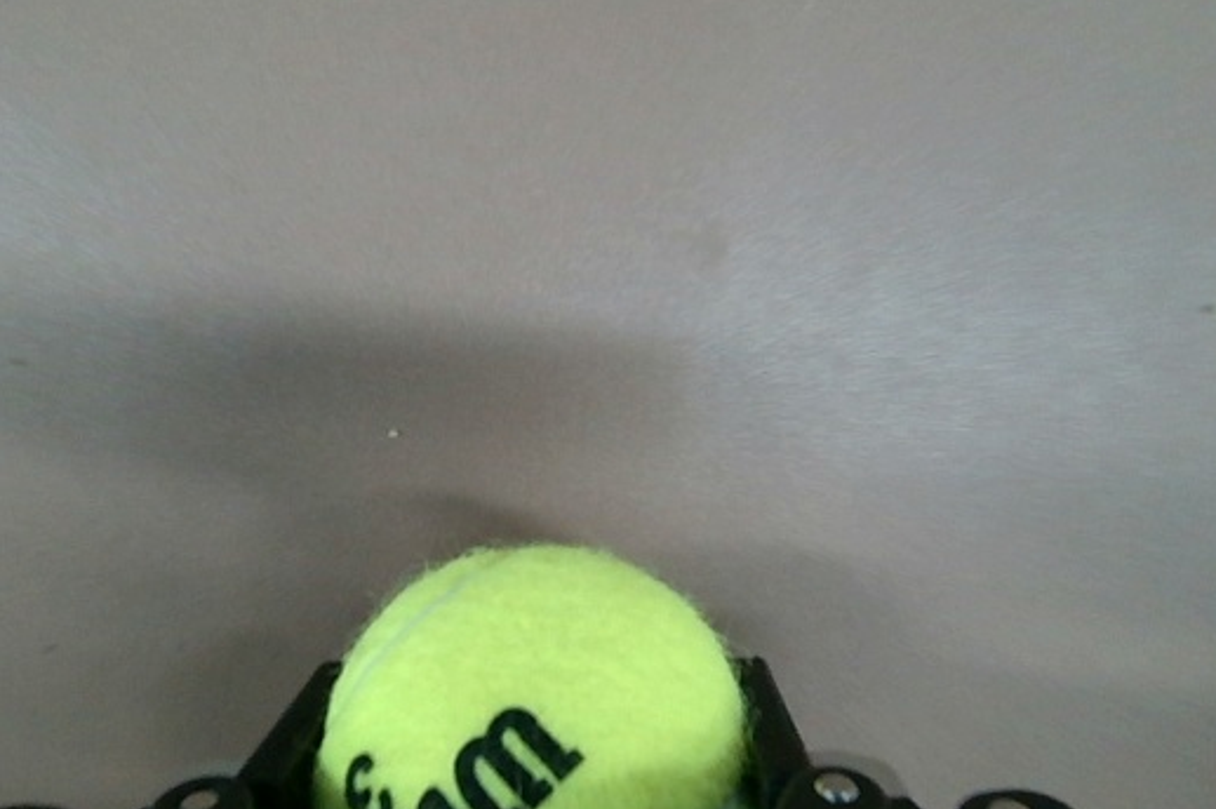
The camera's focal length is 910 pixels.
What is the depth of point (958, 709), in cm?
19.6
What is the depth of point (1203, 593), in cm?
19.5
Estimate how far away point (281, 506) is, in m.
0.20
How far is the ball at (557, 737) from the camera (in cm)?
13.0
